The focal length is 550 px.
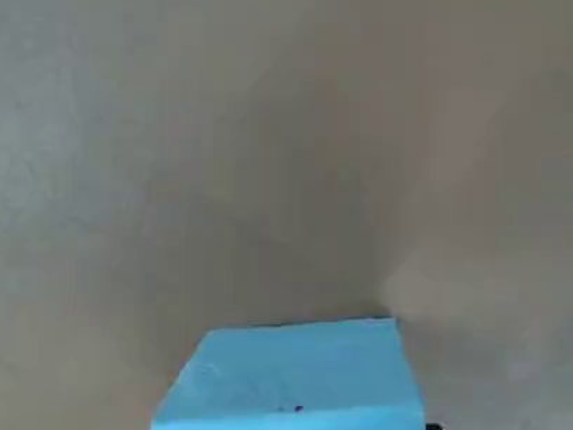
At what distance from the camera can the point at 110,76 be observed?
0.165 m

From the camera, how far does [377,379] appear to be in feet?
0.411

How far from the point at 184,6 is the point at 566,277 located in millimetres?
140

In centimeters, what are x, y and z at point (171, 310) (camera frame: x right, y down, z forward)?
(-3.6, 3.0, 17.3)

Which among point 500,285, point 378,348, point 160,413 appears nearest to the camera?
point 160,413

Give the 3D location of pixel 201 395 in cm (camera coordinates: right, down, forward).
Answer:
(-2.0, 4.2, 12.8)

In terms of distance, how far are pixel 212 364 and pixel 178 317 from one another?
32 mm

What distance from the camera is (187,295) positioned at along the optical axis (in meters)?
0.172

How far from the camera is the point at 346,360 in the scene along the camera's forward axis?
13.8 cm

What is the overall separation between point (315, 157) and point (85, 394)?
4.17 inches

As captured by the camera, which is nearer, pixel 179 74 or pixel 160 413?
pixel 160 413

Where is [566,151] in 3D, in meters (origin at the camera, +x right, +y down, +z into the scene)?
(0.084, -0.019, 0.157)

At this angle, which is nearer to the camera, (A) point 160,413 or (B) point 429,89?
(A) point 160,413

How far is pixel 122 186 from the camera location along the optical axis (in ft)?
0.554

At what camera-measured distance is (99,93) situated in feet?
0.544

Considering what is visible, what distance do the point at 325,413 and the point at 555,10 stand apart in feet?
0.420

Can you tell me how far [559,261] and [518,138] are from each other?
4.0 centimetres

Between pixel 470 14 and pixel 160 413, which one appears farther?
pixel 470 14

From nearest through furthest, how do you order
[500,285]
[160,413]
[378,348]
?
[160,413]
[378,348]
[500,285]

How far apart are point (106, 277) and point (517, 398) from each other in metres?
0.136

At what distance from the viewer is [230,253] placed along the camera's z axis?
0.169 m

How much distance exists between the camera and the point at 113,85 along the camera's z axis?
0.165 meters

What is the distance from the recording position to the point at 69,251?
17.3 cm
